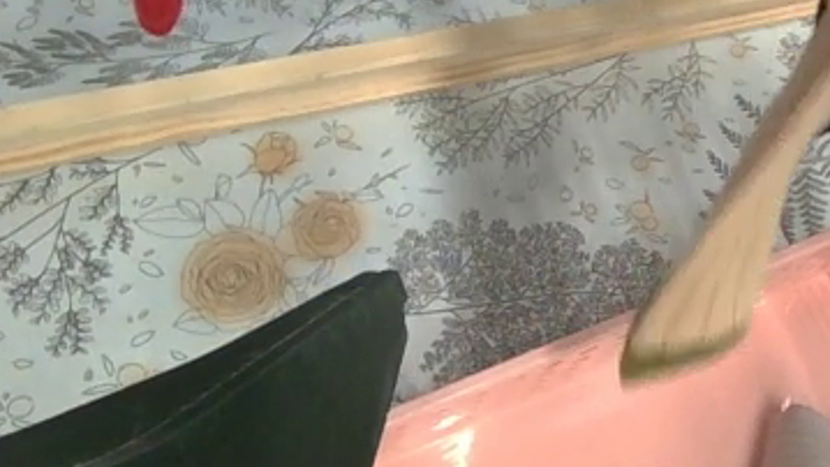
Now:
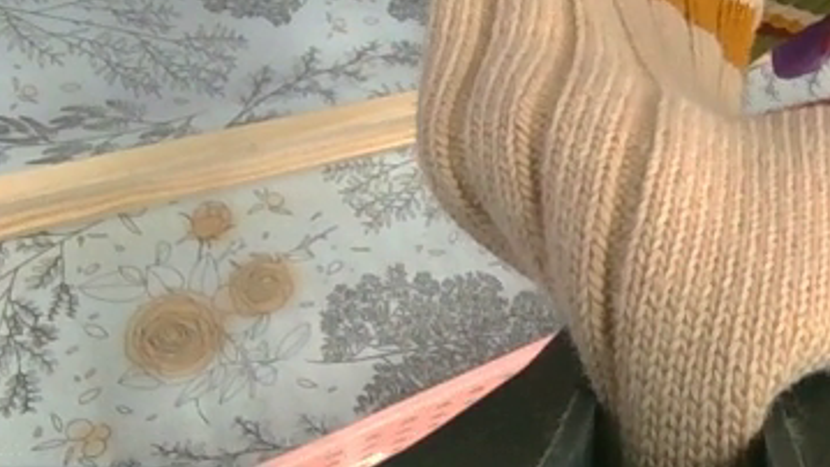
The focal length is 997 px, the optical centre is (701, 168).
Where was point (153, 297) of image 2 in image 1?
[212, 234]
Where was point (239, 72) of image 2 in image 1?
out of view
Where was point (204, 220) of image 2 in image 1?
[267, 153]
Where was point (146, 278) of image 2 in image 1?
[205, 213]
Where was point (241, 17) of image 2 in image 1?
out of view
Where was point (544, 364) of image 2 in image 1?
on the gripper
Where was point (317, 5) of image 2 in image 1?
out of view
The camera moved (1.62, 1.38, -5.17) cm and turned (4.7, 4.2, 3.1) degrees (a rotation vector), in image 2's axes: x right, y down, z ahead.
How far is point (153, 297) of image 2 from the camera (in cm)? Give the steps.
Match in image 1: (212, 234)
Lens distortion: small
Without the rotation = (212, 234) rotated by (-4.7, -4.2, -3.1) degrees = (119, 351)
Parallax in y = 351 − 297 = 54 px
Pixels from centre = 351 − 168 = 183 px
Depth = (focal length × move down − pixels from centre × move ahead) ÷ parallax = (997 × 1.38 − 183 × (-5.17)) ÷ 54 = (1375.86 − (-946.11)) ÷ 54 = 2321.97 ÷ 54 = 43.0 cm
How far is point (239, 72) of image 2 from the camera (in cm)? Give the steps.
Match in image 1: out of view, so can't triangulate
Depth by eye ≈ 49.9 cm
